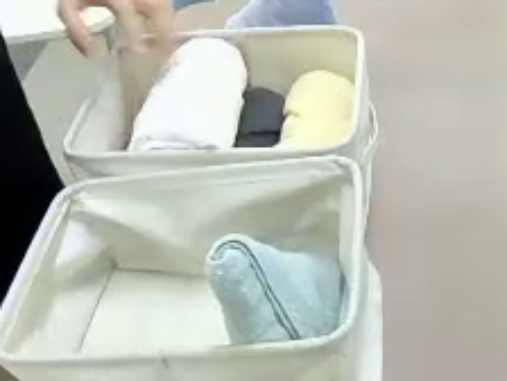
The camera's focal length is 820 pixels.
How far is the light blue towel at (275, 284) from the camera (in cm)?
56.4
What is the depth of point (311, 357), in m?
0.543
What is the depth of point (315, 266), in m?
0.633
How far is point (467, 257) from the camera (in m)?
0.773
